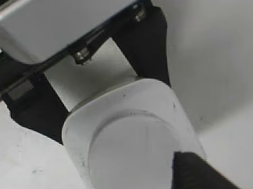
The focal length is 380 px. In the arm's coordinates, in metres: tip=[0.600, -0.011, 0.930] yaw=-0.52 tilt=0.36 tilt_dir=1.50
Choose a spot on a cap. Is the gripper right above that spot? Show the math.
Cap: pixel (134, 150)
Spot straight below the gripper: (85, 162)
Gap right in the image ~ 0.019 m
Gap up in the image ~ 0.005 m
Image right, in the arm's axes = (cos(yaw), sin(yaw)) = (cos(-0.52), sin(-0.52)) = (0.868, -0.497)
Image up, in the arm's axes = (-sin(yaw), cos(yaw)) = (0.497, 0.868)
Move = gap right * image right + gap up * image up = 0.019 * (0.868, -0.497) + 0.005 * (0.497, 0.868) = (0.019, -0.005) m
Target = tip + move = (0.600, -0.011) + (0.019, -0.005) = (0.619, -0.016) m
Length of the move = sqrt(0.019**2 + (-0.005)**2) = 0.01965 m
Lined up (within 0.02 m)? 0.01965 < 0.02, so yes
